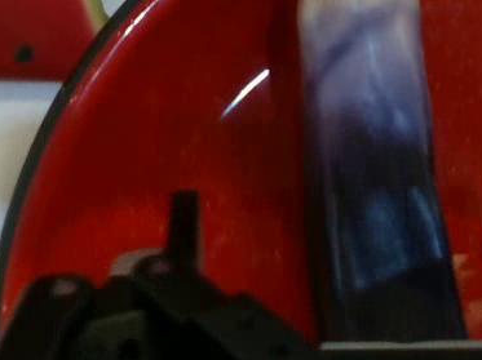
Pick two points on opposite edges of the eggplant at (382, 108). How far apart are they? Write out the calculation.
Actual size ≈ 3.0 cm
Endpoints: (305, 120), (429, 102)
Apparent size = sqrt((429 - 305)^2 + (120 - 102)^2) = 125 px
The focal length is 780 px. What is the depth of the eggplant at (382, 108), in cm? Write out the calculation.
Depth = focal length * actual size / apparent size = 780 * 3.0 / 125 = 18.7 cm
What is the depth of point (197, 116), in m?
0.217
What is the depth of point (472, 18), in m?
0.222
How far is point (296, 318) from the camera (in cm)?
21.3
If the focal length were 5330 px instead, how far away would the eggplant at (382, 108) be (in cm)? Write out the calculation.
Depth = focal length * actual size / apparent size = 5330 * 3.0 / 125 = 127.9 cm
